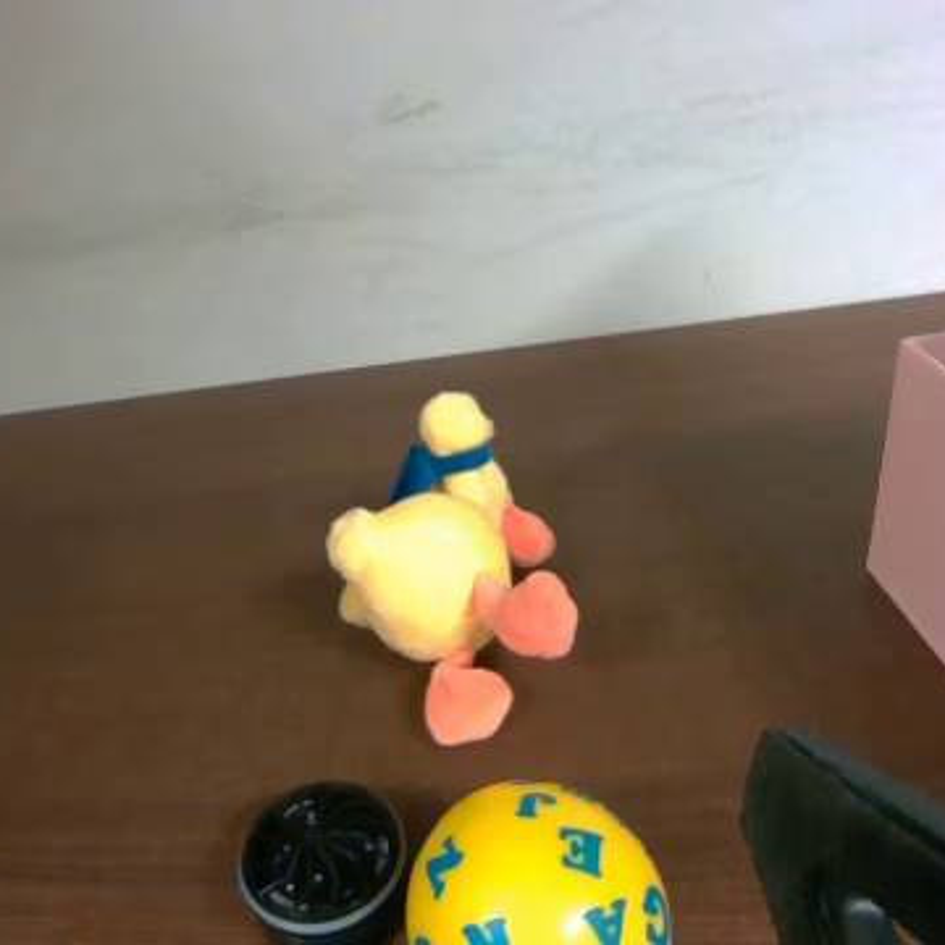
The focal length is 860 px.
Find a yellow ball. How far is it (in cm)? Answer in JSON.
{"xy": [536, 875], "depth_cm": 20.8}
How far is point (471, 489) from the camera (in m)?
0.364
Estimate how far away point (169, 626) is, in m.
0.410
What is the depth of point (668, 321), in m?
0.600
